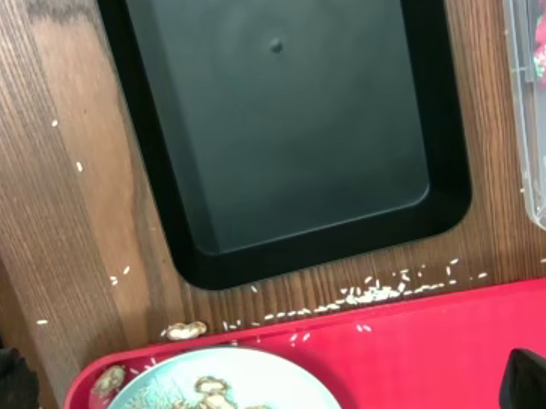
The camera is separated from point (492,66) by 32.4 cm.
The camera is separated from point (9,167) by 31.1 cm.
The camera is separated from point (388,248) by 34.6 cm.
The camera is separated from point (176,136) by 31.4 cm.
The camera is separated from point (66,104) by 30.6 cm.
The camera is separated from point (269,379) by 34.8 cm.
